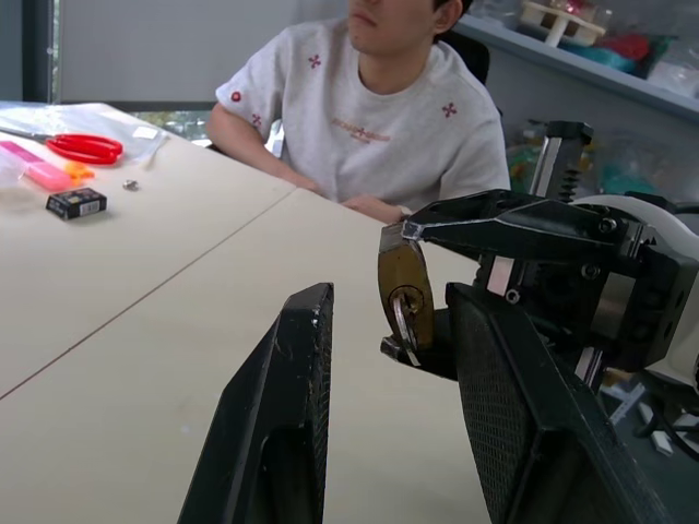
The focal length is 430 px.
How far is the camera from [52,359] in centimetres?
27.4

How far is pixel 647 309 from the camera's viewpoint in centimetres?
12.3

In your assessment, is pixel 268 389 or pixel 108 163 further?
pixel 108 163

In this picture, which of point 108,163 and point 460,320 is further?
point 108,163

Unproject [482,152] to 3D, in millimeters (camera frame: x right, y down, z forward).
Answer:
(251, -214, 811)

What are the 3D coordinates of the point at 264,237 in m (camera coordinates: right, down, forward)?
(-0.099, -0.033, 0.509)

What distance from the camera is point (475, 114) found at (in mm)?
798

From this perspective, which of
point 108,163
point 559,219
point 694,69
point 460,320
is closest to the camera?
point 460,320

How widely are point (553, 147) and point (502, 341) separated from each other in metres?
0.102

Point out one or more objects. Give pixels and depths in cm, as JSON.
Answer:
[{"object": "small golden-brass padlock", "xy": [403, 286], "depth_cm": 10.0}, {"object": "white printed T-shirt", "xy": [371, 121], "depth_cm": 82.8}, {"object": "silvery key", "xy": [405, 329], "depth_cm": 10.5}]

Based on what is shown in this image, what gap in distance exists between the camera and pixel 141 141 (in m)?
0.639

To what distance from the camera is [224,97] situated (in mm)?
878

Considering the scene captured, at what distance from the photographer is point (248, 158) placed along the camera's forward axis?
830 millimetres

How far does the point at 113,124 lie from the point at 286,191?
0.913ft

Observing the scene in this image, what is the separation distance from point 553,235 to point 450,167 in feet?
2.493

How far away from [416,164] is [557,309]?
737 millimetres

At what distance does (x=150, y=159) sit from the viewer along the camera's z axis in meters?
0.596

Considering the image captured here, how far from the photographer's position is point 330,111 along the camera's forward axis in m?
0.839
